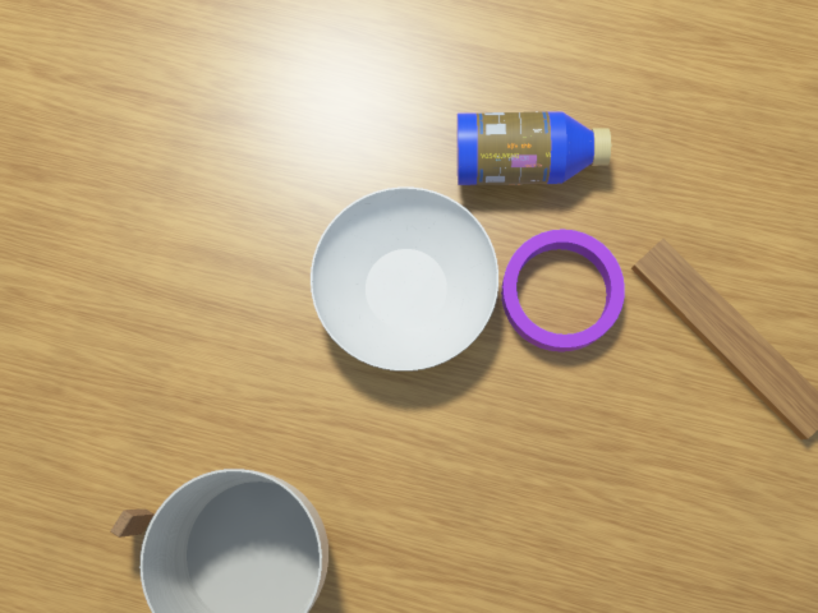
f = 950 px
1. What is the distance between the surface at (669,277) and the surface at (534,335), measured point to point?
12 centimetres.
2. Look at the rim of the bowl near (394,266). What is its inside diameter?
14 centimetres.
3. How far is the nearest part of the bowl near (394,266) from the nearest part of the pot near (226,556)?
11 centimetres.
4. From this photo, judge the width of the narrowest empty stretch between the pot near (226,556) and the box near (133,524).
3 centimetres.
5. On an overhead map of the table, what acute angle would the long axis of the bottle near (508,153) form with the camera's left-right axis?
0°.
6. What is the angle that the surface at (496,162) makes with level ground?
43°.
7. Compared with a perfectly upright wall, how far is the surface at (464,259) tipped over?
50°.
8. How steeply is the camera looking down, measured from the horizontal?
79°.
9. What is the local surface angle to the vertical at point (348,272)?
53°.
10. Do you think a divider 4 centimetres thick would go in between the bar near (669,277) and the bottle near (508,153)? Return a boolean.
True
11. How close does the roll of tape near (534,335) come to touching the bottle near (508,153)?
4 centimetres.
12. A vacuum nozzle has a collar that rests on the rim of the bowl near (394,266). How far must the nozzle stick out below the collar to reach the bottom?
4 centimetres.
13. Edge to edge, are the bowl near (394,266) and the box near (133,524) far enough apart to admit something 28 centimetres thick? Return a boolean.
False
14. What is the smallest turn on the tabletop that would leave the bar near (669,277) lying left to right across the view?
48°.
